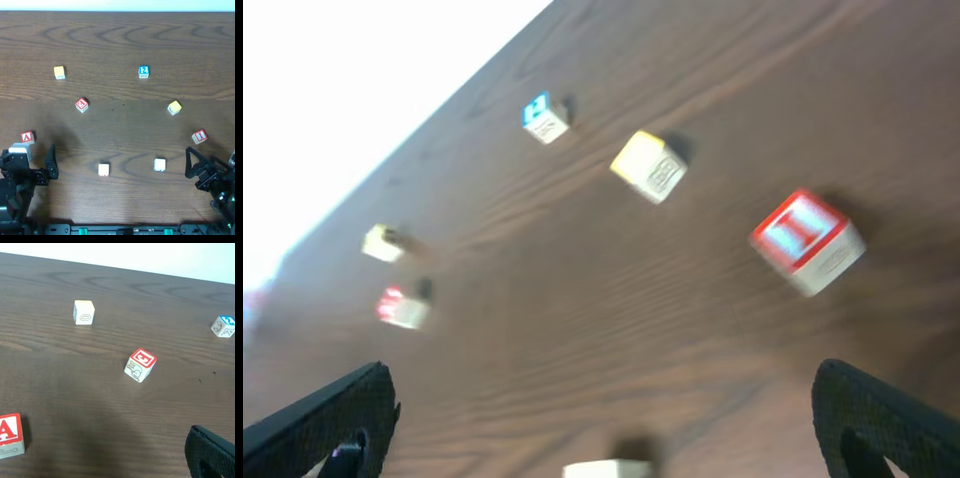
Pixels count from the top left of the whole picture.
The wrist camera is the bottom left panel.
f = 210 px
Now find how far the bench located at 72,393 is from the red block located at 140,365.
9.8 centimeters
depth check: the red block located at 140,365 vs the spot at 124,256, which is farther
the spot at 124,256
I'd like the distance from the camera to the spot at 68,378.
28.0 centimeters
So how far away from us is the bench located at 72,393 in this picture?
26.6 centimeters
